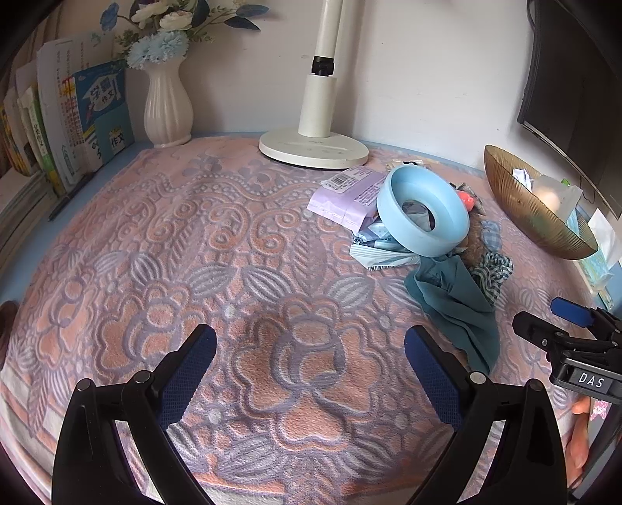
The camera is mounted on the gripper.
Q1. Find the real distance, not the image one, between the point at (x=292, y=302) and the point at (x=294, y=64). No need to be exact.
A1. 39 cm

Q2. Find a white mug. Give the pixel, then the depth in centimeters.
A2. Can't see any white mug

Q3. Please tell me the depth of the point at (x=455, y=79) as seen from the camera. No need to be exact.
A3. 29 cm

